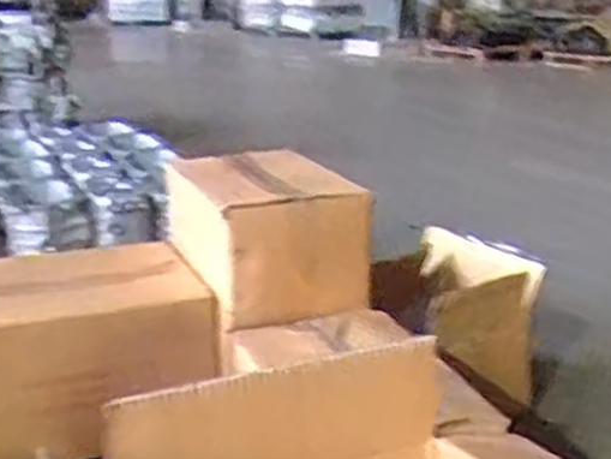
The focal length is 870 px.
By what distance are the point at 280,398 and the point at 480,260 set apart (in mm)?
924

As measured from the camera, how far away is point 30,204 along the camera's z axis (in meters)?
1.907

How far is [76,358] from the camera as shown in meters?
1.066

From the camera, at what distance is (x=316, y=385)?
30.95 inches

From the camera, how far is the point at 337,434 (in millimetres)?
812

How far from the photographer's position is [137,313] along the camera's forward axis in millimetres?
1082

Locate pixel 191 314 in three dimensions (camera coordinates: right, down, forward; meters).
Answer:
(-0.145, 0.108, 1.101)

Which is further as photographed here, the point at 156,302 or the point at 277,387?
the point at 156,302

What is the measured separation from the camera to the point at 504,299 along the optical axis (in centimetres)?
144.2

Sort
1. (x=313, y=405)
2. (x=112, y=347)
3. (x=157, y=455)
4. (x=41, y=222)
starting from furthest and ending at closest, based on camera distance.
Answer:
(x=41, y=222), (x=112, y=347), (x=313, y=405), (x=157, y=455)

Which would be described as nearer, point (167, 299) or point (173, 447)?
point (173, 447)

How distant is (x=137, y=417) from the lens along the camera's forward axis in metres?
0.703

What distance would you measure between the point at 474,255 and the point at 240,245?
0.673m

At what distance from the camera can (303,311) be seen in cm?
113.6

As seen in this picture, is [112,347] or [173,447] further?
[112,347]

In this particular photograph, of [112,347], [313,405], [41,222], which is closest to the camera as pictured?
[313,405]

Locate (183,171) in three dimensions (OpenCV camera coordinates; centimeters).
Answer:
(-17.6, -8.4, 124.4)

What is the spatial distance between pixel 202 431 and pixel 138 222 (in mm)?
1222

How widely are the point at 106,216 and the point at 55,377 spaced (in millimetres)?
869

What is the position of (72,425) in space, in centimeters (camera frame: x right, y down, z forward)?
(-29.1, 24.6, 107.4)

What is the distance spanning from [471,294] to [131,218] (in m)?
0.823

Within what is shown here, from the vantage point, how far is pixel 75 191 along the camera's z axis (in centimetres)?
198.5

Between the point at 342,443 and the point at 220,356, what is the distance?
1.139ft
